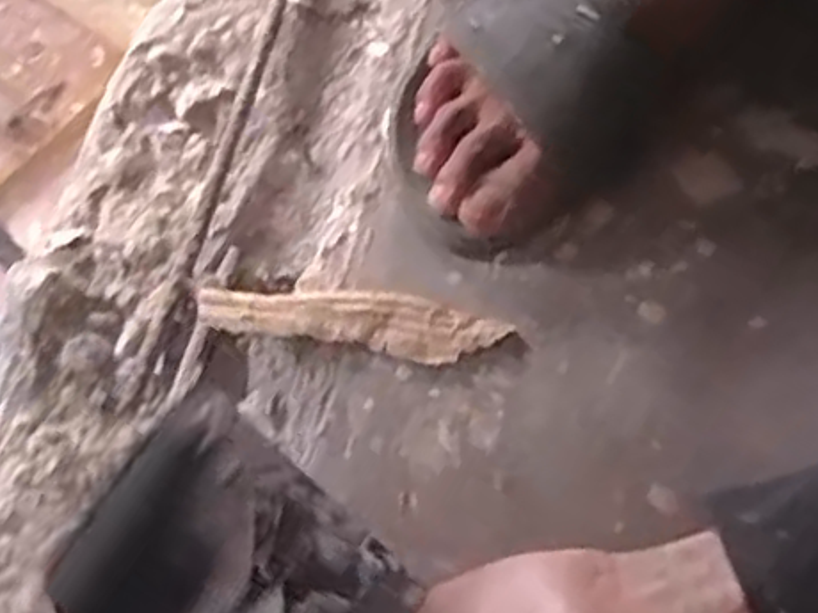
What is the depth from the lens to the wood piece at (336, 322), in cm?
50.8
